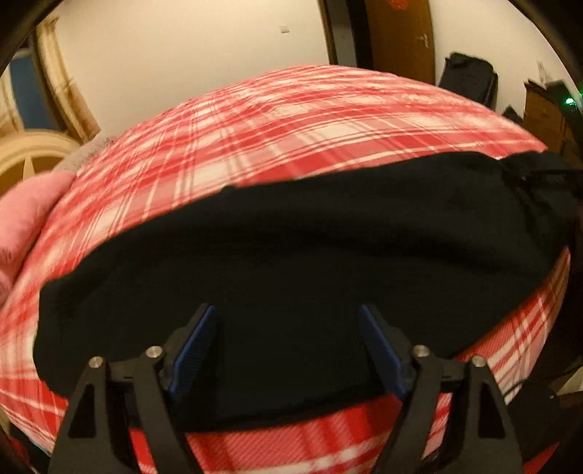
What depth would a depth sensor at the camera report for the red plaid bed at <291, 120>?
0.318m.
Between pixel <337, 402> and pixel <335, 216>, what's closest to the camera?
Pixel <337, 402>.
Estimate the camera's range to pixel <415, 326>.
0.095m.
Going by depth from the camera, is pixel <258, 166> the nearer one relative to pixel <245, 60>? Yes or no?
Yes.
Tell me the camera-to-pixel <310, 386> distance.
0.091m.
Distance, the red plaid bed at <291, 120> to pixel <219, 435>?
0.388m.
